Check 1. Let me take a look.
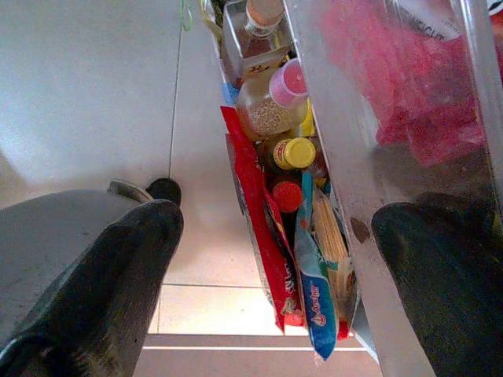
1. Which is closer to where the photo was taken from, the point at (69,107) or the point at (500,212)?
The point at (500,212).
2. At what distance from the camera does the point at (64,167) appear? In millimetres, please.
591 mm.
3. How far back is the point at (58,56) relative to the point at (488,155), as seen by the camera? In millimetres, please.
491 mm.
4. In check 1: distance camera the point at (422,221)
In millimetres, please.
77 mm.
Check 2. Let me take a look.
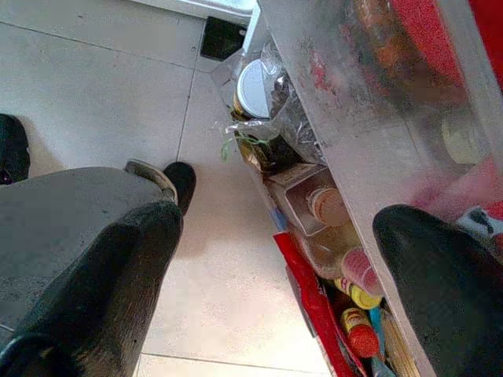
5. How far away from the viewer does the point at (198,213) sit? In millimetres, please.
631 mm.
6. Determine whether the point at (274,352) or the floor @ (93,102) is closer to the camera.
The floor @ (93,102).
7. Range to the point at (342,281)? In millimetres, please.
376 mm.
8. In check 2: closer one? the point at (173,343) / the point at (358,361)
The point at (358,361).
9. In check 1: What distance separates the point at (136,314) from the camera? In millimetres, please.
72 mm.
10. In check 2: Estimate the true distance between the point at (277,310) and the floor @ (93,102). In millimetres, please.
553 mm.
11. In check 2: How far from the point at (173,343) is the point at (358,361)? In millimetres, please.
433 mm.
